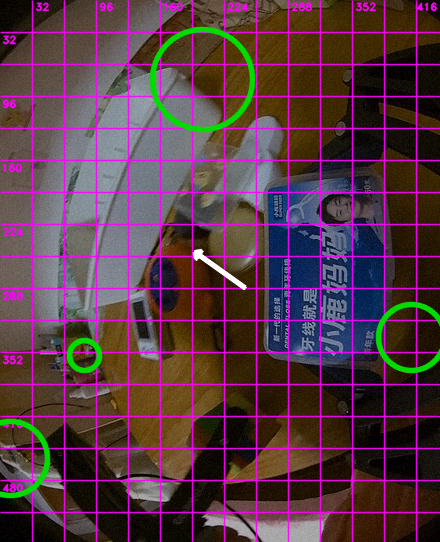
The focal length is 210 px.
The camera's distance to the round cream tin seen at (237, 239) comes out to 17 cm.
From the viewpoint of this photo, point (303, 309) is 9 cm away.
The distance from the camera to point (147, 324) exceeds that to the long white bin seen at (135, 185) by 6 cm.
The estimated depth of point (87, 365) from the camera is 49 cm.
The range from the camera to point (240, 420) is 13 cm.
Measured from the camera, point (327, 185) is 8 cm away.
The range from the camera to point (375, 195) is 7 cm.
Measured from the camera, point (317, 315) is 8 cm away.
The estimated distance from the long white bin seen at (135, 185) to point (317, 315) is 19 cm.
